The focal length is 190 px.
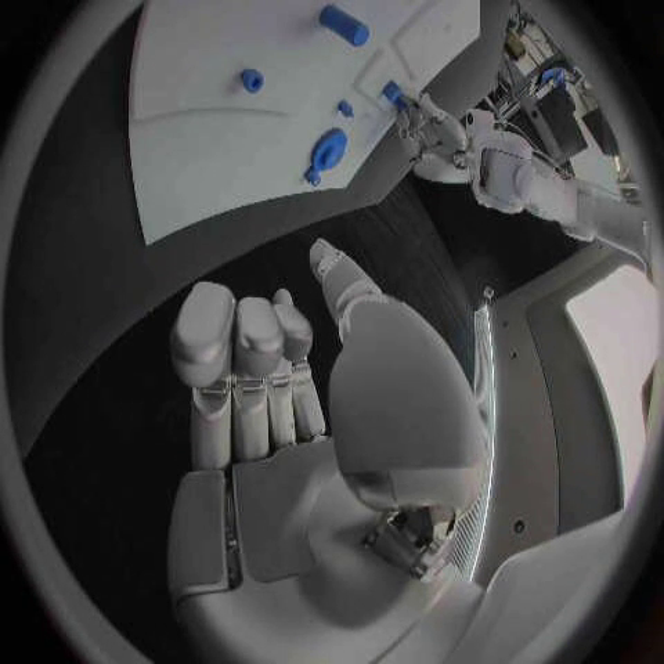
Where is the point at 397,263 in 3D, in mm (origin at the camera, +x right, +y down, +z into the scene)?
(515, -396, 1292)

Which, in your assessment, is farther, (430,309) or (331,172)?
(430,309)

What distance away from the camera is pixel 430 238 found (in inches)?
70.17

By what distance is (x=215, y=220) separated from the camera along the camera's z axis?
0.209 meters

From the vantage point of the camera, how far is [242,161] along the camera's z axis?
0.156 m

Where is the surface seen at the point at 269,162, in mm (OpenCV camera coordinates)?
(-71, -162, 184)

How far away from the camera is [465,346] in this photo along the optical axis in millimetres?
1657

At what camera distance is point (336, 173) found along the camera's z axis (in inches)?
12.39

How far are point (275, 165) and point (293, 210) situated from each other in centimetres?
15.3

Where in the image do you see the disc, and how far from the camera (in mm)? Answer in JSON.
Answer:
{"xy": [328, 147], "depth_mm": 214}

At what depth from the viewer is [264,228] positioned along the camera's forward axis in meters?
0.322

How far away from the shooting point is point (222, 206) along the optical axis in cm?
18.7

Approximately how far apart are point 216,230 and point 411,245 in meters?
1.617

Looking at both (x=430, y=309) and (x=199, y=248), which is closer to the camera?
(x=199, y=248)

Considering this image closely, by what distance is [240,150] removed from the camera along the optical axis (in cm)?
14.2

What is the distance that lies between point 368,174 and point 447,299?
1617 mm

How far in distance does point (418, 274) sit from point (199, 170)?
5.192 ft

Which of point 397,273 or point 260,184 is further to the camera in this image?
point 397,273
